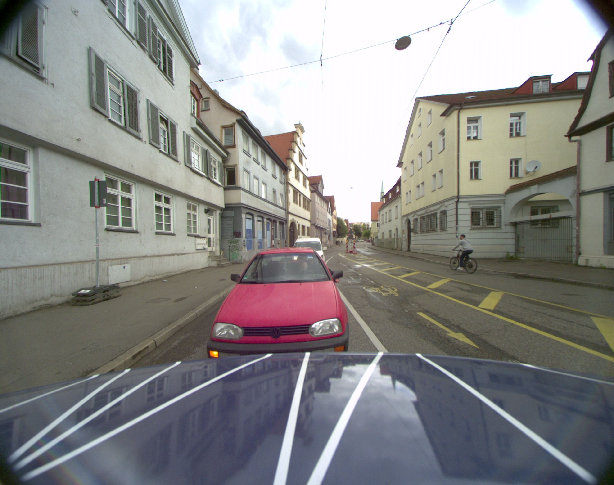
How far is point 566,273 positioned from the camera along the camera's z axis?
375 inches

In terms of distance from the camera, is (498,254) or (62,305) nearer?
(62,305)

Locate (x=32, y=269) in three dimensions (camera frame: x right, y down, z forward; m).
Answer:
(-5.77, 0.51, 4.51)

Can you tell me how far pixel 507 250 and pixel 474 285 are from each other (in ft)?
35.4

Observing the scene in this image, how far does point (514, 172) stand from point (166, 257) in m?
21.7

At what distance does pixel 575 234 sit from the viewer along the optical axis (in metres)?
10.8

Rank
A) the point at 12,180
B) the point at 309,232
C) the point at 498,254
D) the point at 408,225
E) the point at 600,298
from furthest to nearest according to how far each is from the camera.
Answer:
the point at 309,232, the point at 408,225, the point at 498,254, the point at 600,298, the point at 12,180

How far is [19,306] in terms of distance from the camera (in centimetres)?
422

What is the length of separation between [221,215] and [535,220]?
19.5 metres

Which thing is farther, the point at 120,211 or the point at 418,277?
the point at 418,277

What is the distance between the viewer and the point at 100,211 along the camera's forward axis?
519 cm

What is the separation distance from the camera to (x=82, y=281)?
17.7 ft

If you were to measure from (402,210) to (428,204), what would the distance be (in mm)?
7274

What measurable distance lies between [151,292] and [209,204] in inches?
246

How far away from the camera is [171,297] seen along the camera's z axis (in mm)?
6147

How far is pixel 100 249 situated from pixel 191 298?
274 cm

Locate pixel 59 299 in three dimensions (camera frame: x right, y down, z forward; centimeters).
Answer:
(-565, 125, 489)

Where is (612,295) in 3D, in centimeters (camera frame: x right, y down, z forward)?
(900, 151, 638)

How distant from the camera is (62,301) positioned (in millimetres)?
4960

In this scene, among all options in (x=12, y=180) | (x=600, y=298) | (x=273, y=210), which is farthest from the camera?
(x=273, y=210)

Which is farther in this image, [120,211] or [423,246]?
[423,246]

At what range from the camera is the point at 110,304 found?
541cm

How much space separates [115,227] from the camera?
6.58 metres
